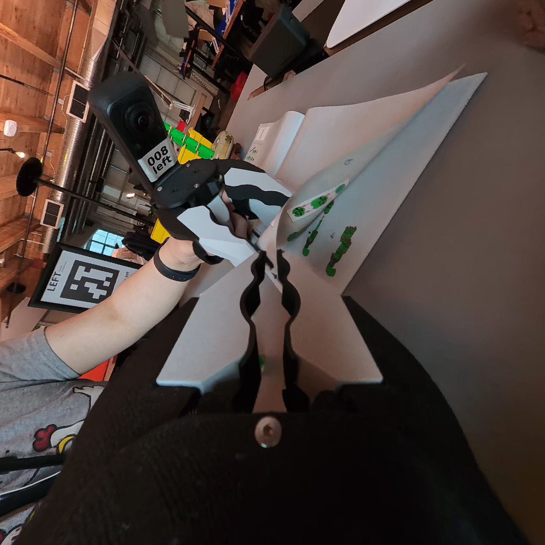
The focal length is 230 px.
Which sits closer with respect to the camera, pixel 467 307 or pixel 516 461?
pixel 516 461

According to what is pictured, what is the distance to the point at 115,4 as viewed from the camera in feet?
14.778

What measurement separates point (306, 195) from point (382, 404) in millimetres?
129

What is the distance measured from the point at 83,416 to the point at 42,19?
7209 millimetres

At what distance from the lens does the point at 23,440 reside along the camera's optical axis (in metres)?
0.327

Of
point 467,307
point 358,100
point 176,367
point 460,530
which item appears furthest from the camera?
point 358,100

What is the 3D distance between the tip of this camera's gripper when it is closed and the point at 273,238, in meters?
0.010

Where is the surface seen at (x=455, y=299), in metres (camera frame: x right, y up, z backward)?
(0.081, -0.012, -0.101)

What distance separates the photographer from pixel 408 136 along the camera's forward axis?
0.147 metres

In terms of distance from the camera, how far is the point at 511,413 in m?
0.078

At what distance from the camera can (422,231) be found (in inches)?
4.80

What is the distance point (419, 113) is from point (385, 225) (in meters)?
0.076

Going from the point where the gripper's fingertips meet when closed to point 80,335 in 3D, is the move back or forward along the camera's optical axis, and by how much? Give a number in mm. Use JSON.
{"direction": "forward", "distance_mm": 261}

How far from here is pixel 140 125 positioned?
184 mm

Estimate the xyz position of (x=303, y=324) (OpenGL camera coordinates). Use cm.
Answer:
(1.1, -1.9, -8.2)

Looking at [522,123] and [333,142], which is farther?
[333,142]

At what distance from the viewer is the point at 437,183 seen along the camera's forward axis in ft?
0.404

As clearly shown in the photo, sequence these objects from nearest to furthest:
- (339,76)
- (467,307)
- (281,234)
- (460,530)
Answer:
(460,530), (467,307), (281,234), (339,76)

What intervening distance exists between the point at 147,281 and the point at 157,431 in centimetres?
38.3

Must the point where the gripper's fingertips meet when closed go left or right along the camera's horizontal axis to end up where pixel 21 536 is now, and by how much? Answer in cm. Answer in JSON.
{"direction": "left", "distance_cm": 4.3}

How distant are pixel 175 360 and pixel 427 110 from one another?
0.193 meters

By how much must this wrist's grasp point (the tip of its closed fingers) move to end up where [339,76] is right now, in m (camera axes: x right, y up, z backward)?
(0.074, 0.197, -0.092)

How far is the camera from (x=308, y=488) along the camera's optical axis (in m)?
0.042

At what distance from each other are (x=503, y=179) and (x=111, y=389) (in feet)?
0.546

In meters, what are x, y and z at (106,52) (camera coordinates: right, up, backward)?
(-3.480, 4.619, -4.804)

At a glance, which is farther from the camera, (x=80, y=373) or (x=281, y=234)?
(x=80, y=373)

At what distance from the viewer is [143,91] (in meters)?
0.172
